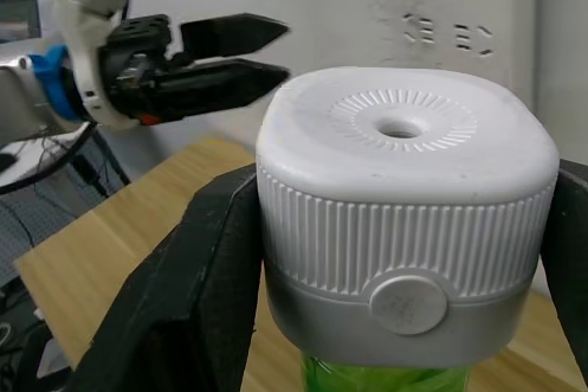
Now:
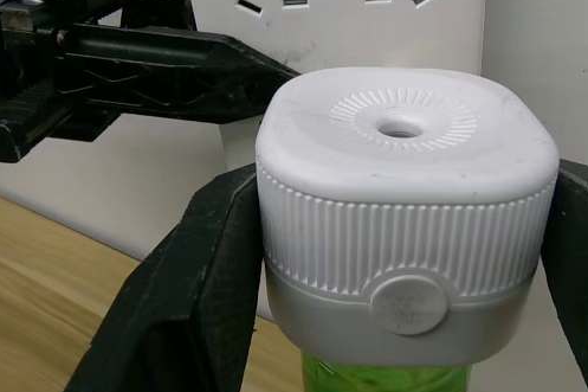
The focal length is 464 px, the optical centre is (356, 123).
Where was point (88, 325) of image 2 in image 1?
hidden
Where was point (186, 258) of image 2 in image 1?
on the gripper
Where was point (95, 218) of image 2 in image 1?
hidden
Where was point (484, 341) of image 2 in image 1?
on the gripper
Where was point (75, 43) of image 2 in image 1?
moved
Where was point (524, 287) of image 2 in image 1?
on the gripper
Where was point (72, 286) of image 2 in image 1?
hidden
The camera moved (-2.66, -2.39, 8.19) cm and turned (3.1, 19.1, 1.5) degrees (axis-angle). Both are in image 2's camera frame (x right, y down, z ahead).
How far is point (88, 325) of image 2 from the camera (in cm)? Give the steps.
Match in image 1: hidden, so can't triangulate
Depth ≈ 35.9 cm
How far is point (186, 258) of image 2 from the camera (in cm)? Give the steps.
Match in image 1: it moves with the camera, so can't triangulate
Depth ≈ 6.6 cm
